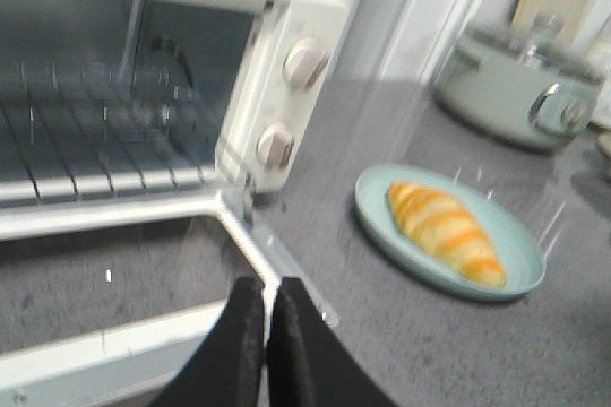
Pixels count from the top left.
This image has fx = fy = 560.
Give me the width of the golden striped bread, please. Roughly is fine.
It's about 0.06 meters across.
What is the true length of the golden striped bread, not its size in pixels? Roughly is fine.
I'd guess 0.14 meters.
